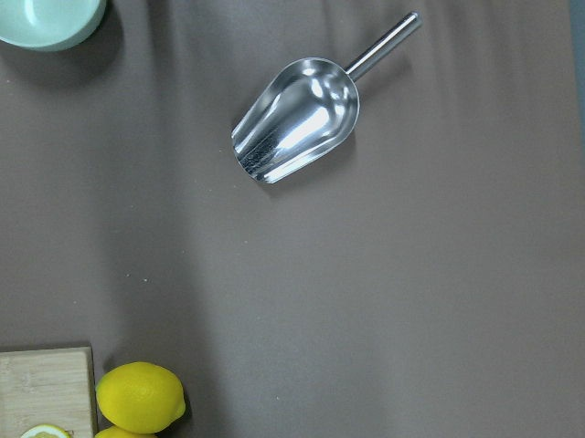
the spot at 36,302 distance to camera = 0.456 meters
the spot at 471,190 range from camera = 0.485 meters
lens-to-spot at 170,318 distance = 0.465 meters
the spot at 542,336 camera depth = 0.491 meters
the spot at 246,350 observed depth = 0.470 meters
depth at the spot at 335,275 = 0.476 meters
